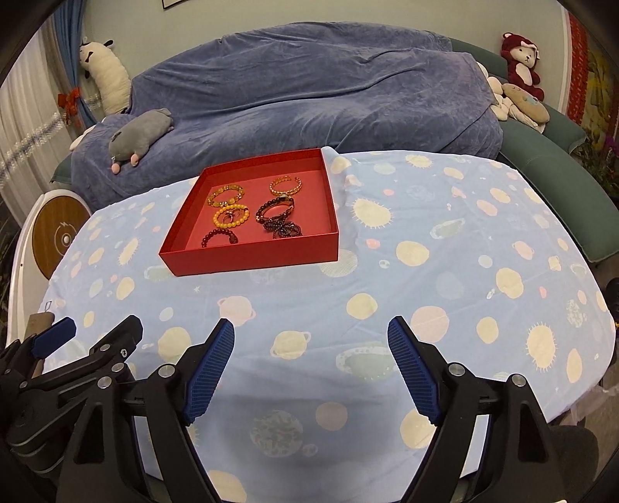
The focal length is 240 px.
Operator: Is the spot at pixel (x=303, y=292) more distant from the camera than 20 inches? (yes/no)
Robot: no
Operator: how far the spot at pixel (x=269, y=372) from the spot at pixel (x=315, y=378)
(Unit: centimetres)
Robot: 4.7 centimetres
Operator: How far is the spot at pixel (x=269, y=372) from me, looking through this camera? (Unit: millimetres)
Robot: 221 millimetres
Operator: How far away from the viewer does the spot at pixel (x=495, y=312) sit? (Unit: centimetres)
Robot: 22.6 centimetres
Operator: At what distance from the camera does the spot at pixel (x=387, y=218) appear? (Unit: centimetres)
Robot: 34.4 centimetres
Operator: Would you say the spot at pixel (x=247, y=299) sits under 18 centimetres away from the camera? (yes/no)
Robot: no
